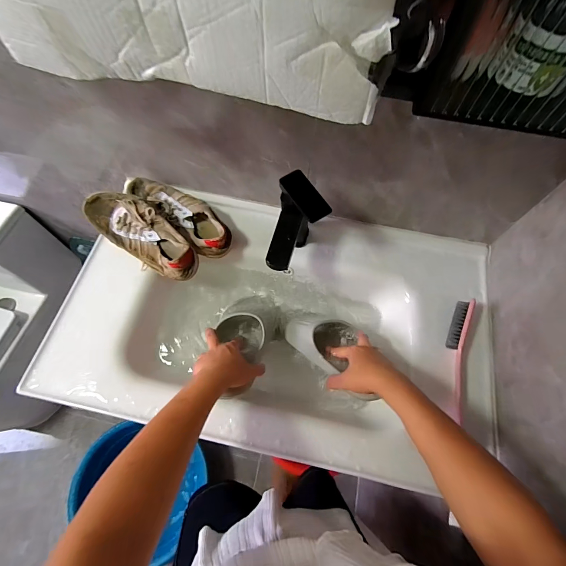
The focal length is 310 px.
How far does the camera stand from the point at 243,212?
2.233ft

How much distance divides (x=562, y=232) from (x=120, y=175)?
842 mm

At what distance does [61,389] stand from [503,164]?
0.825 meters

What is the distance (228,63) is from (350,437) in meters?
0.526

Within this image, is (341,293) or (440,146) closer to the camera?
(440,146)

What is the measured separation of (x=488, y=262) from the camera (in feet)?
2.101

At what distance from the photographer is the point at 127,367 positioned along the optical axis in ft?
1.862

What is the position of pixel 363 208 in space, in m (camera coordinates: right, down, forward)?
(0.163, -0.152, 0.639)

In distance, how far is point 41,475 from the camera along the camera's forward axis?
122.9 centimetres

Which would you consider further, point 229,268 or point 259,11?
point 229,268

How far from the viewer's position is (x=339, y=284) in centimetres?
67.7

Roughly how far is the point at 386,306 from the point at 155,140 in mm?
564

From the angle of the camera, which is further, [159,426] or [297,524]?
[297,524]

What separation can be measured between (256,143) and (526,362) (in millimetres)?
563

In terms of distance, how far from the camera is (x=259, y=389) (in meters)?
0.649

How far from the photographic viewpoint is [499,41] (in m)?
0.282

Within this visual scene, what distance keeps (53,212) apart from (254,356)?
84.9cm

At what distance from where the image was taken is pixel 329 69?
285 millimetres

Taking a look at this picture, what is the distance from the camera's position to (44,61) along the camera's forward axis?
1.230 feet

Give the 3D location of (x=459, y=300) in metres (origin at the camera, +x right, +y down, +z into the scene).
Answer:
(0.342, 0.035, 0.601)

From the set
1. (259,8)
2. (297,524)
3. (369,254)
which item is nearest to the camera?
(259,8)

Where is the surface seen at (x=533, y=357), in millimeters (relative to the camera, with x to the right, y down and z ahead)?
(375, 112, 464)

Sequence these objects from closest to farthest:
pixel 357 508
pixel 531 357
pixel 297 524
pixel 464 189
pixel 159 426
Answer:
pixel 159 426 → pixel 297 524 → pixel 531 357 → pixel 464 189 → pixel 357 508
